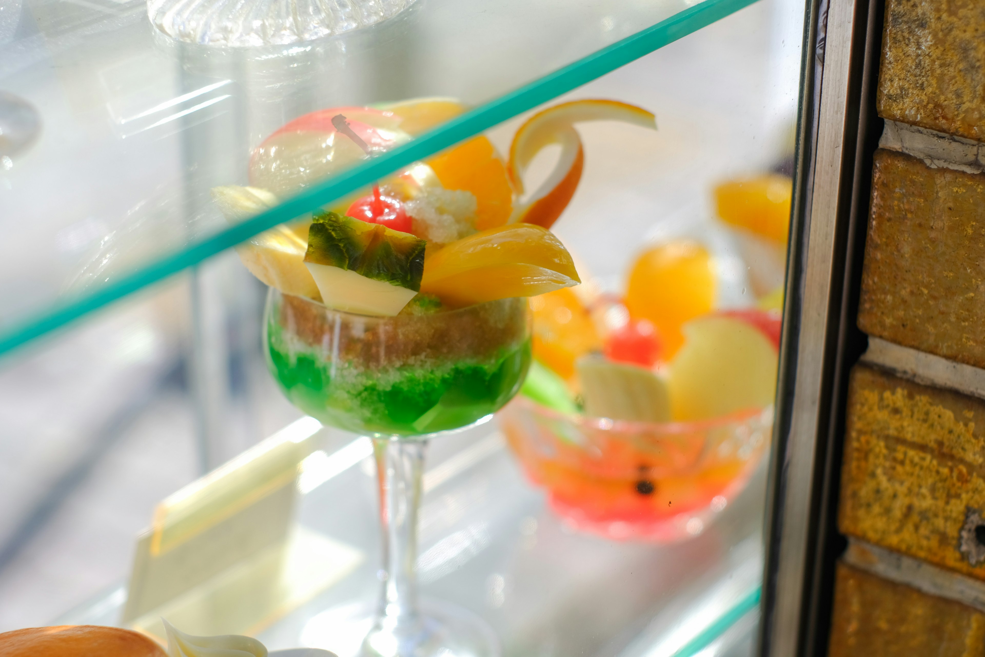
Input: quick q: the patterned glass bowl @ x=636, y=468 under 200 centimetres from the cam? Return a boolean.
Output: true
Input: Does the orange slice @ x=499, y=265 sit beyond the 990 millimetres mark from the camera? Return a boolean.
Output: false
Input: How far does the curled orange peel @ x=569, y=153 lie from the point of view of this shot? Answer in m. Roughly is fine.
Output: 0.58
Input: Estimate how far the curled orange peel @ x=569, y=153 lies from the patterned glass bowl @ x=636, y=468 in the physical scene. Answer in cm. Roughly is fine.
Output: 20
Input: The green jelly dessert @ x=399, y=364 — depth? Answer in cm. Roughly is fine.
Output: 54
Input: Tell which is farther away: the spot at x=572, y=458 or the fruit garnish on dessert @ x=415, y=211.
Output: spot at x=572, y=458
